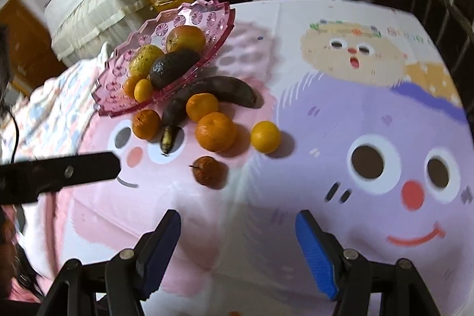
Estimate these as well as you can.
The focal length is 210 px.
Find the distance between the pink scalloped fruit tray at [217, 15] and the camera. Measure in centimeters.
28.8 cm.
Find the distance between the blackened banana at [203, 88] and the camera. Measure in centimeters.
25.6 cm.
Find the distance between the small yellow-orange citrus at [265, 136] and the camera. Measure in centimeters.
20.4 cm.
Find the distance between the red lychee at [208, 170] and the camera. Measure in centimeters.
21.4 cm.
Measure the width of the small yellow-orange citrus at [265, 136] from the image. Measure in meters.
0.034 m.
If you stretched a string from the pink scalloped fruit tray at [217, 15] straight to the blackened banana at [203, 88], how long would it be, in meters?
0.157 m.
